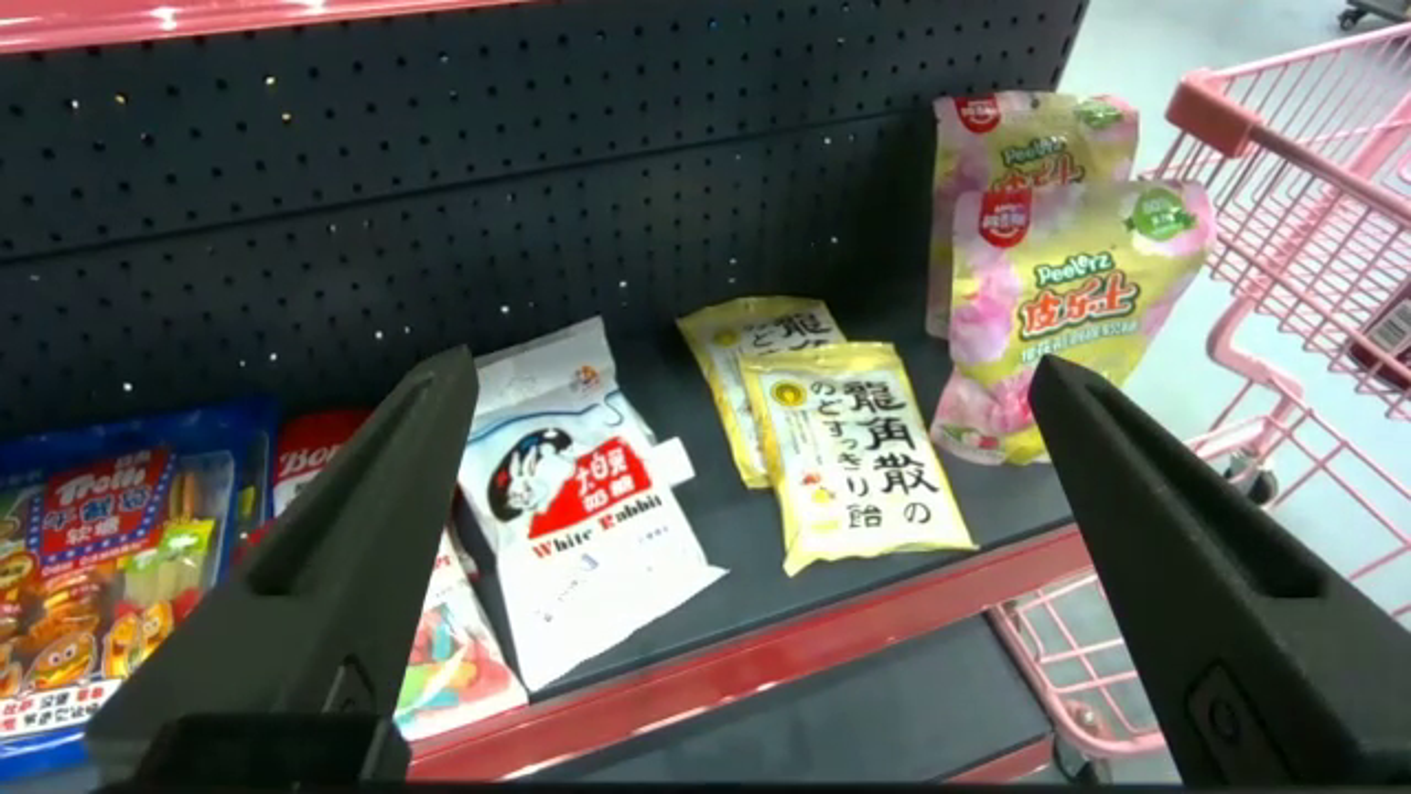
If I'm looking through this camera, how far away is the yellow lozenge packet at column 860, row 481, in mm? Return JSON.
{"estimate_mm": 501}
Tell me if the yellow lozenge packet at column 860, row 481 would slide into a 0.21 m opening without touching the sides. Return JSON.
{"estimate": true}
